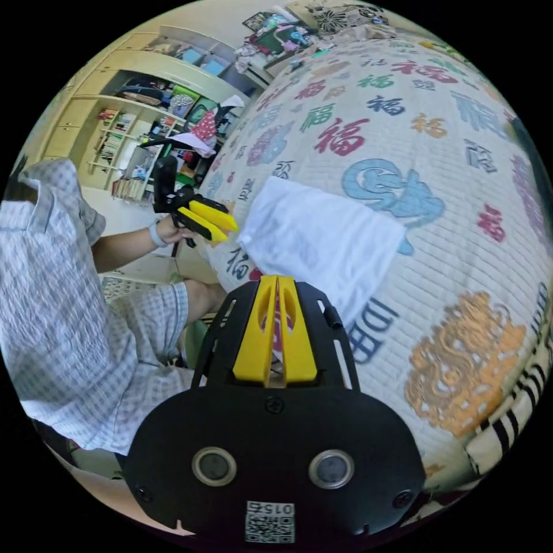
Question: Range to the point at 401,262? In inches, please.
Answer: 6.2in

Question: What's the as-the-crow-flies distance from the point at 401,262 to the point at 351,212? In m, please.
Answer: 0.089m

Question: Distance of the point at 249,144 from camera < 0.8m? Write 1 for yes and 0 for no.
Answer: 1

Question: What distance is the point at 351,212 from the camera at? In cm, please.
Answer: 18.9cm

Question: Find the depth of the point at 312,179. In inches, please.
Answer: 10.3in

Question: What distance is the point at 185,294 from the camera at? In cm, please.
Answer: 47.1cm

